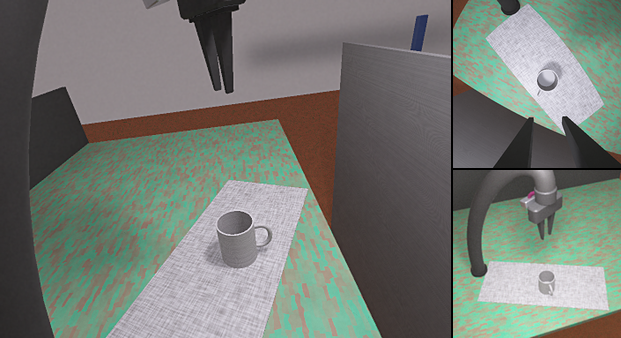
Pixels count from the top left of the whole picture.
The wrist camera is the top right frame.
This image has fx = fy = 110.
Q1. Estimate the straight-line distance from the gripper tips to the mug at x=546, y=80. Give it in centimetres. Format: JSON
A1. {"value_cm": 36.0}

